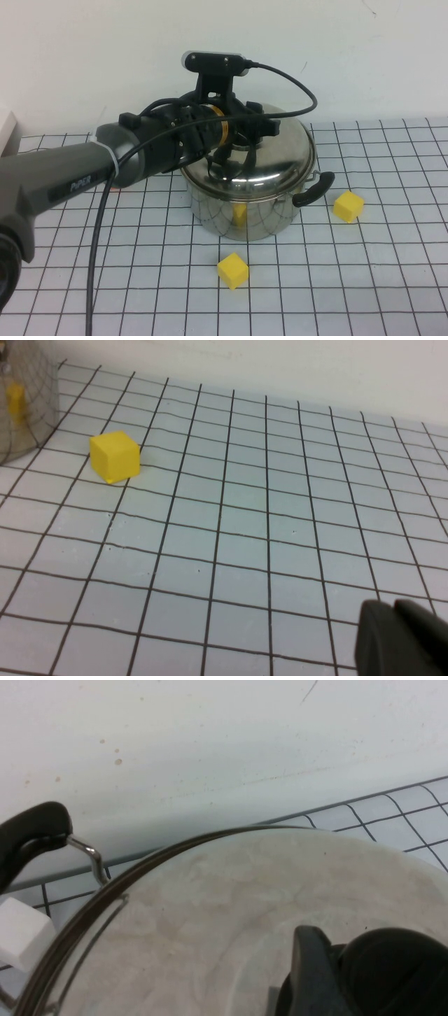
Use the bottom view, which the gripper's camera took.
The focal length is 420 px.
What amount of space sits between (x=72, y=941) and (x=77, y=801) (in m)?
0.176

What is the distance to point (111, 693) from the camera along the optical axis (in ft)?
0.885

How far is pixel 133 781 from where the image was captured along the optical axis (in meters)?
0.335

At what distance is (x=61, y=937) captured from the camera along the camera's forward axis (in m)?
0.177

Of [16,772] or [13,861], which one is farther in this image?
[16,772]

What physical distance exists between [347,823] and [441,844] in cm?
10.8

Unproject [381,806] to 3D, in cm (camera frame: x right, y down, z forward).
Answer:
(19.7, -5.8, 52.1)

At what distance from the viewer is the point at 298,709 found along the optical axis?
0.347 m

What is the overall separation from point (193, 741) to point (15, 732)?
12.4cm

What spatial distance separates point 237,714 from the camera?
0.324 metres

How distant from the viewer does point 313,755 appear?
1.325 feet

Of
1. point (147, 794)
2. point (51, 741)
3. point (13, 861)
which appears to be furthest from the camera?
point (147, 794)

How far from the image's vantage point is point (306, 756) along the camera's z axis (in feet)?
1.313

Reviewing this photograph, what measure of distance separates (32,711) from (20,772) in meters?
0.048

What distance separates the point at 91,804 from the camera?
13.15 inches

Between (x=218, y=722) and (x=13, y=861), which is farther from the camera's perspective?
(x=218, y=722)

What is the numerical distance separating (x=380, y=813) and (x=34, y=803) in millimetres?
385

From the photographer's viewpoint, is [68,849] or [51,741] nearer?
[51,741]

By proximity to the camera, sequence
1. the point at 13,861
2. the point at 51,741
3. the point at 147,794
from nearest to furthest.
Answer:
the point at 13,861 → the point at 51,741 → the point at 147,794

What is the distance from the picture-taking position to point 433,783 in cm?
56.4

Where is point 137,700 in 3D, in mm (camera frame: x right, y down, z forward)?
(-55, -102, 280)

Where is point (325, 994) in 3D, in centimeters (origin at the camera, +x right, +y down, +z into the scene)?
(1.9, 2.6, 7.9)

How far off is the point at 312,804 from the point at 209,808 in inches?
5.53
